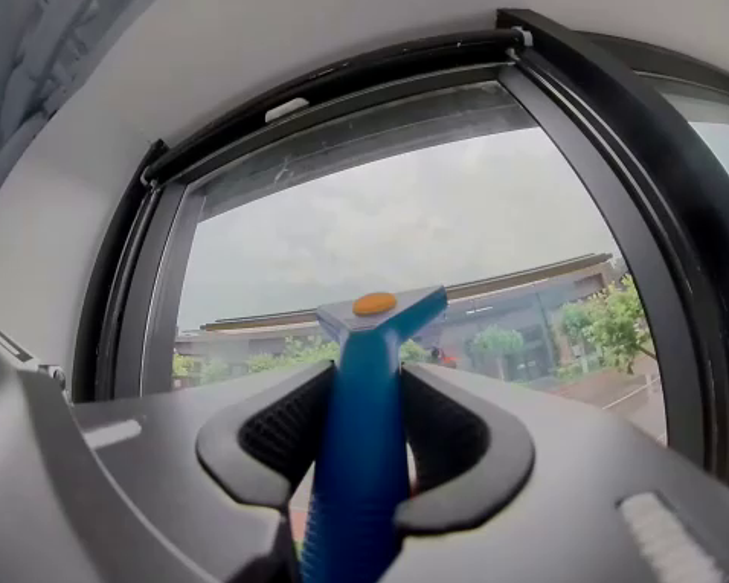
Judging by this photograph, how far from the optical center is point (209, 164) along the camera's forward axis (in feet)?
1.418

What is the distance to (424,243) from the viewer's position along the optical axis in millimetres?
283

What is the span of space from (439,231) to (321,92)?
11.38 inches

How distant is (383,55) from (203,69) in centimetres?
38.6

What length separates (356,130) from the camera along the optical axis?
0.358 meters

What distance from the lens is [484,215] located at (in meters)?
0.265

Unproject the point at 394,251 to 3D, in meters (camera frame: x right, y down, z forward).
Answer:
(0.039, -0.052, 0.293)

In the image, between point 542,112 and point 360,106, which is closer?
point 542,112

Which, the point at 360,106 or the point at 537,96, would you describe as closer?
the point at 537,96

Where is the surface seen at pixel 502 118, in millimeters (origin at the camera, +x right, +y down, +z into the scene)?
(231, -278, 278)

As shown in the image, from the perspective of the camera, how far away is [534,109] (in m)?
0.239

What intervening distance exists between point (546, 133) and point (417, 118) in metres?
0.218

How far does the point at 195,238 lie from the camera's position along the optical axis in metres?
0.427

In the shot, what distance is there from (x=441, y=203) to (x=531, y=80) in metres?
0.261

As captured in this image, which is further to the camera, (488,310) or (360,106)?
(360,106)

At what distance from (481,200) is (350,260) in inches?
7.71

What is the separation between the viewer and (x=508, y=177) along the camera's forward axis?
0.860ft

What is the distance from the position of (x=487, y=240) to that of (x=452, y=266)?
56 mm

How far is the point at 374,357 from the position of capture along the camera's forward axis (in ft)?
0.329

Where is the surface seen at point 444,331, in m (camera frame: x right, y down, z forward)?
(0.091, 0.048, 0.259)

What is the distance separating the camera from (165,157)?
13.95 inches
